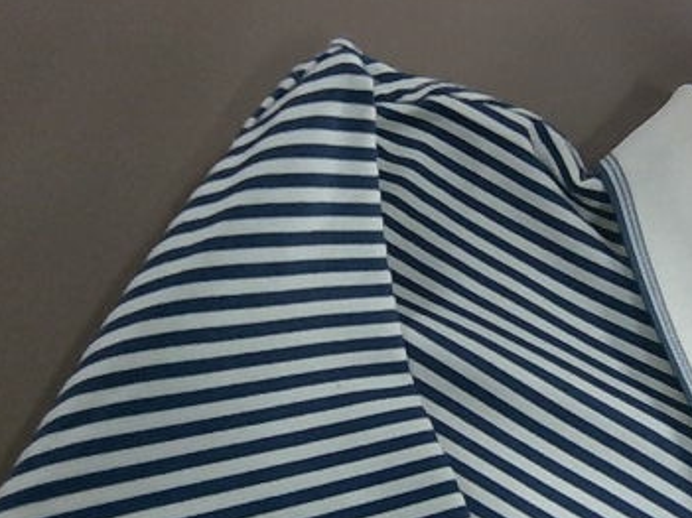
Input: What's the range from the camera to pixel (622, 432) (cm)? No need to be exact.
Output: Its depth is about 22 cm.
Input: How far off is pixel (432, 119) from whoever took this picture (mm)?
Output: 244 mm or so.
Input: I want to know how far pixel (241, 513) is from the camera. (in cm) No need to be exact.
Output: Its depth is about 19 cm.
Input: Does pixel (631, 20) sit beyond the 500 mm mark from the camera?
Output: no
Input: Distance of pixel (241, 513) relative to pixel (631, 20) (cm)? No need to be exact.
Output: roughly 20 cm
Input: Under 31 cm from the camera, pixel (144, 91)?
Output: yes
